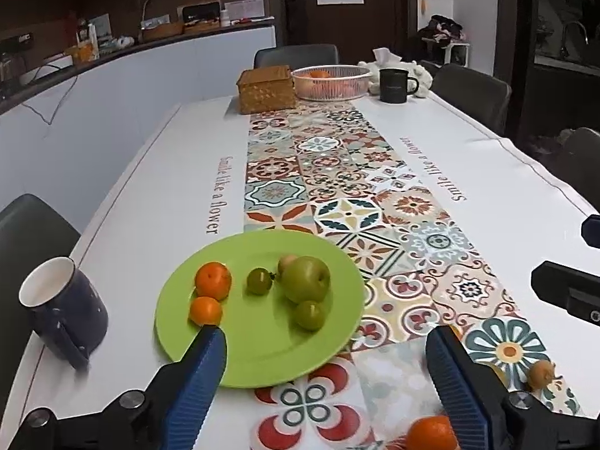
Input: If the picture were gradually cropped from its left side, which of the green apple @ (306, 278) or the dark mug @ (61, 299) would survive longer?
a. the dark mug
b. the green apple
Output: b. the green apple
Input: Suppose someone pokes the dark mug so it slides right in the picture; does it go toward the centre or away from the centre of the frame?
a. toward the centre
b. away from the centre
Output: a. toward the centre
